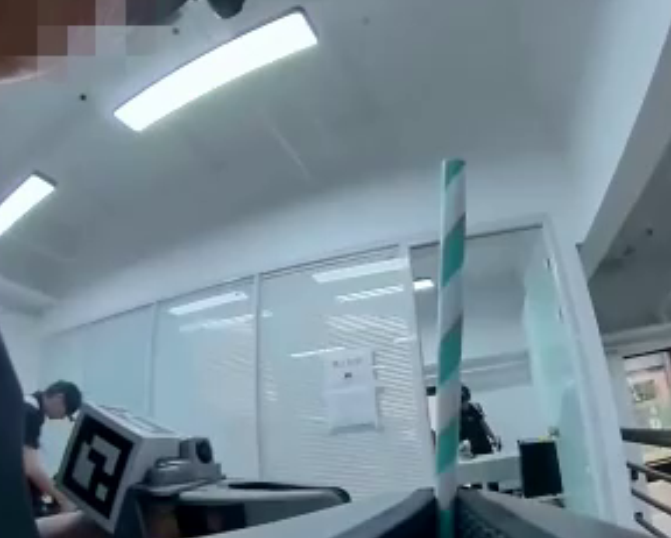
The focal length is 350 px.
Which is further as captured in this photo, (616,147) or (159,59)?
(159,59)

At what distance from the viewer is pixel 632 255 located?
3600 millimetres

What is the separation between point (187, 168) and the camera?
3.312m

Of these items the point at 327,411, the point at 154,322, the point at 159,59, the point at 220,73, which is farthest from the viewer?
the point at 154,322

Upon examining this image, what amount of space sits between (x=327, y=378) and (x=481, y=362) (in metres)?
2.550

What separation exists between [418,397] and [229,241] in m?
1.924

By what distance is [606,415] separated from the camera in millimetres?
1337

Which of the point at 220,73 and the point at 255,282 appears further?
the point at 255,282

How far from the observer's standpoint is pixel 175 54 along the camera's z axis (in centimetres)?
236.5

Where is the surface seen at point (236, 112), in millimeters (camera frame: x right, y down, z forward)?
(-819, -1226, 2814)

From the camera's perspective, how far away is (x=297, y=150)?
9.734ft

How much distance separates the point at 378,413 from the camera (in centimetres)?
191.1

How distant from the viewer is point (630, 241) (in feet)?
11.430

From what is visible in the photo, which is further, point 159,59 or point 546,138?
point 159,59

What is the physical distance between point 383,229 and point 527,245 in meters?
0.987

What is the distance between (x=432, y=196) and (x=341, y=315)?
3.265 ft

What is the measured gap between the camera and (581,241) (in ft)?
5.705

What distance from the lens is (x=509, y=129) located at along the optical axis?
223.0 centimetres

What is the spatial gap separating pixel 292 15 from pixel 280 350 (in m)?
1.858

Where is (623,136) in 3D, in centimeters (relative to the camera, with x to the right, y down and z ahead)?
(109.6, -58.3, 105.8)

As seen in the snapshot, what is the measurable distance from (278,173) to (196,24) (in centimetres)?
124.4

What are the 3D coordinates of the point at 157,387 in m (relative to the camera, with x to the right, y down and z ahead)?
(-1.434, 0.879, 2.696)

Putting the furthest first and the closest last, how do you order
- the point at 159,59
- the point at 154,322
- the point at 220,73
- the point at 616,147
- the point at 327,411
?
1. the point at 154,322
2. the point at 159,59
3. the point at 327,411
4. the point at 220,73
5. the point at 616,147
